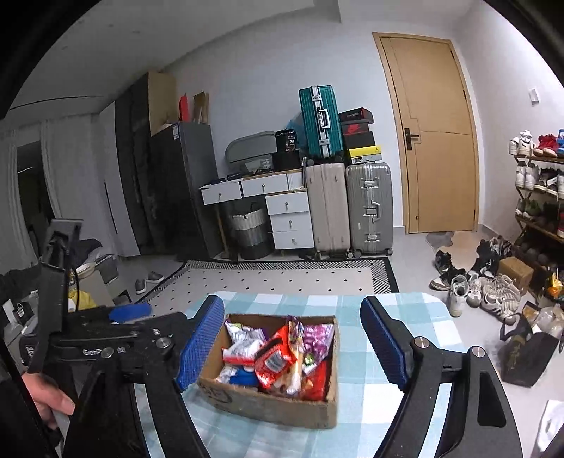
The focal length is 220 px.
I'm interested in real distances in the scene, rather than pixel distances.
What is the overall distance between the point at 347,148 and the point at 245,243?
1.405 metres

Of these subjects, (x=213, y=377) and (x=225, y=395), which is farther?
(x=213, y=377)

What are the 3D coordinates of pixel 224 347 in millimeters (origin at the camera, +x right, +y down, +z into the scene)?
(-126, 191, 354)

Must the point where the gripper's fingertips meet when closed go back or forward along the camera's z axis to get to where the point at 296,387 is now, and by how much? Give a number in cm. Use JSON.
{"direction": "forward", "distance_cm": 12.0}

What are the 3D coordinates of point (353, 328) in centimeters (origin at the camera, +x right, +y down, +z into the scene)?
(14.4, 20.0, 47.3)

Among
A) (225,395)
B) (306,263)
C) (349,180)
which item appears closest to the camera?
(225,395)

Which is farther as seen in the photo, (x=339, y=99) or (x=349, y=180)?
(x=339, y=99)

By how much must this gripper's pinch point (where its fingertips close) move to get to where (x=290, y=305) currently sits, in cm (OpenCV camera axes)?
(-0.6, 14.0, 48.0)

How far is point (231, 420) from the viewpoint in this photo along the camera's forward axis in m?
0.279

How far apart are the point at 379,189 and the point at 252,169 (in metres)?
1.359

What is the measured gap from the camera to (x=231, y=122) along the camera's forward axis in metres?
2.349

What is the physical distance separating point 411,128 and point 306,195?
5.451ft

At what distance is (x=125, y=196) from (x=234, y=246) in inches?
81.24

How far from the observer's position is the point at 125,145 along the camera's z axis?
7.395ft

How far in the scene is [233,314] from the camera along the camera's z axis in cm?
40.6

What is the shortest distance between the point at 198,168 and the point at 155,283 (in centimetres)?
137.4

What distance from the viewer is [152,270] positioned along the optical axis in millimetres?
2345

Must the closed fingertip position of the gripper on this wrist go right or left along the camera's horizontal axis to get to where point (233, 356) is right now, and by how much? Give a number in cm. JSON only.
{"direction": "left", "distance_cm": 10.0}

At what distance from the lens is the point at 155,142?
200.3cm

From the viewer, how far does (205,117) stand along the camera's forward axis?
2294 mm

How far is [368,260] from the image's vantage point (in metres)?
1.909

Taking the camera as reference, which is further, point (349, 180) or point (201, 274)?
point (201, 274)

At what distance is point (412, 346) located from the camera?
7.3 centimetres

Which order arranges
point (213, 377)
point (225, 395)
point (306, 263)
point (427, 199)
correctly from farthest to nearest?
point (427, 199) > point (306, 263) > point (213, 377) > point (225, 395)

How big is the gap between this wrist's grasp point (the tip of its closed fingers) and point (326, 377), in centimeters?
20.8

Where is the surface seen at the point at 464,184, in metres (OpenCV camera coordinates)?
(2.326, -0.815, 2.168)

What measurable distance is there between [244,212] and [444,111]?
2885 mm
